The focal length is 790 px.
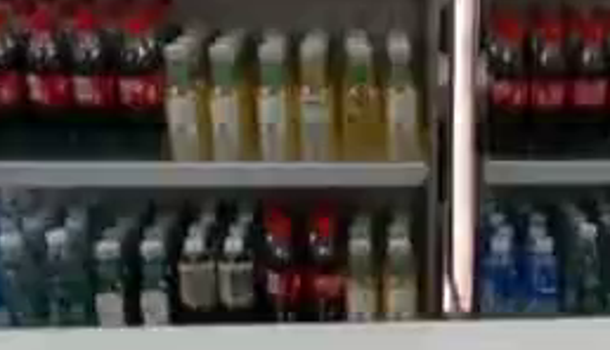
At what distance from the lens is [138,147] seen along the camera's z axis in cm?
140.6

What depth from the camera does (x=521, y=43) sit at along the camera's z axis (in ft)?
4.342

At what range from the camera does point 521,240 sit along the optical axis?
4.727 ft

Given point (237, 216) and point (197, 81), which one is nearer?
point (197, 81)

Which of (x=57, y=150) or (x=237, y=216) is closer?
(x=57, y=150)

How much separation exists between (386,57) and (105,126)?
48.0 cm

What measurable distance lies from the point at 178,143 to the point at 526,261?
631 mm

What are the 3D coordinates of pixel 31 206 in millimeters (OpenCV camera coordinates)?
(-502, 66, 1639)

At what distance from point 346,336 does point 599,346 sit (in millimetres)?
197

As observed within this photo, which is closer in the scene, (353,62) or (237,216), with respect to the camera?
(353,62)

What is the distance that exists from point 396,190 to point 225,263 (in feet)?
1.188

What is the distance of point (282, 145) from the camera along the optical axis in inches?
54.00

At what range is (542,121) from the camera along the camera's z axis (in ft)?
4.394

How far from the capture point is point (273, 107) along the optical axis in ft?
4.453

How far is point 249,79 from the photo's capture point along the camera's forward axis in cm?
138.5

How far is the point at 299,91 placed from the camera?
135.9 cm

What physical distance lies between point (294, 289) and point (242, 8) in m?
0.595

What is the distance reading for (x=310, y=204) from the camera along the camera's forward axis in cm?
153.5

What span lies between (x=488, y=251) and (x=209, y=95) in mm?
546

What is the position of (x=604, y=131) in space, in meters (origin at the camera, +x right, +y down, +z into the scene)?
(0.529, -0.081, 1.331)

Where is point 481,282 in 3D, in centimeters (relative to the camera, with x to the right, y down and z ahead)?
(30.9, 19.0, 135.1)
